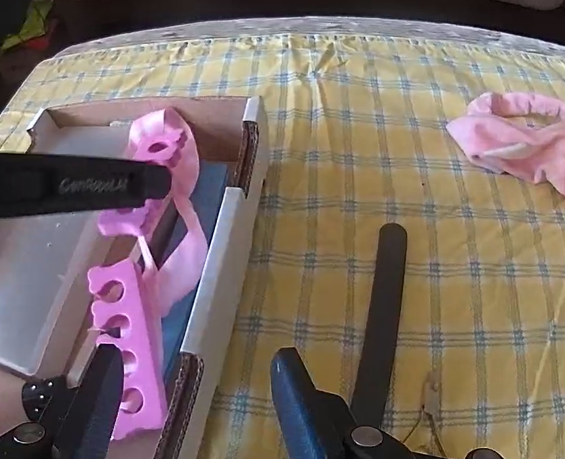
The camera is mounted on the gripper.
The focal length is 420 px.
Input: Distance of the desk at (478, 217) from the lens?
Output: The distance from the camera to the desk at (478, 217) is 0.278 m.
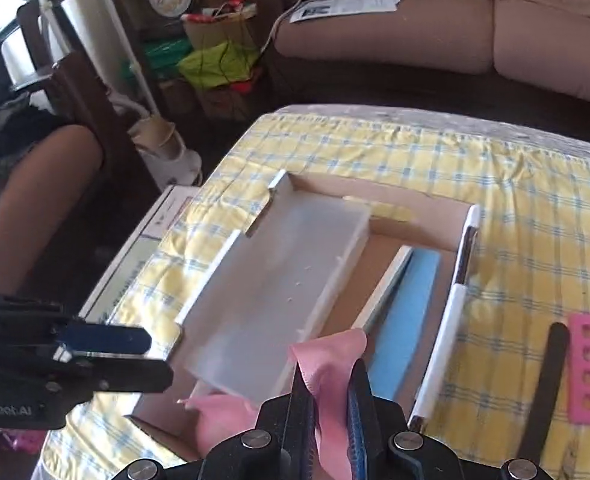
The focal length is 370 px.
Input: Distance of the frosted tray at (277, 281) from the lens?
Output: The distance from the camera to the frosted tray at (277, 281) is 0.282 m.
